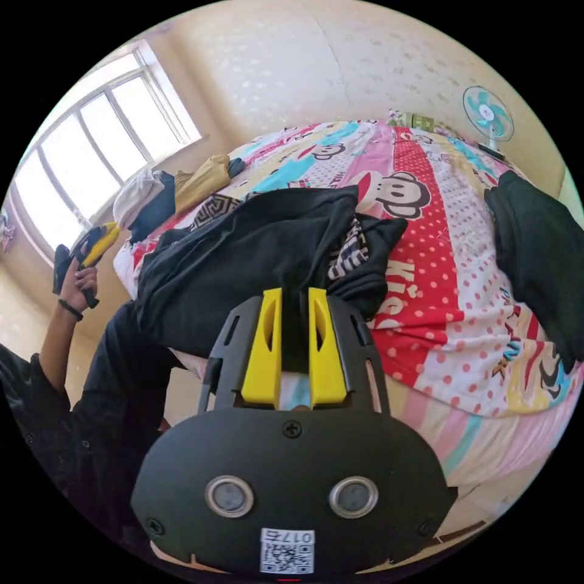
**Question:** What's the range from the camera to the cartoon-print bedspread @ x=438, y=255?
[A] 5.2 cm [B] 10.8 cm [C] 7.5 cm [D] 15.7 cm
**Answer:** [D]

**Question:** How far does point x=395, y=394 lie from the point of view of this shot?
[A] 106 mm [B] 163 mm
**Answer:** [A]

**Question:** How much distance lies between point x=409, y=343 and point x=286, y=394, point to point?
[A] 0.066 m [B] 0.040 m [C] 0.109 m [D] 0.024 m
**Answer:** [C]

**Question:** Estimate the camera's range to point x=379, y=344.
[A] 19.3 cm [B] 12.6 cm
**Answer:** [B]

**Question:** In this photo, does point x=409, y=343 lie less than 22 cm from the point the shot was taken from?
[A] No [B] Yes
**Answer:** [B]

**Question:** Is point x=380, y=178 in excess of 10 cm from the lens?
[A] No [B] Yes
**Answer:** [B]

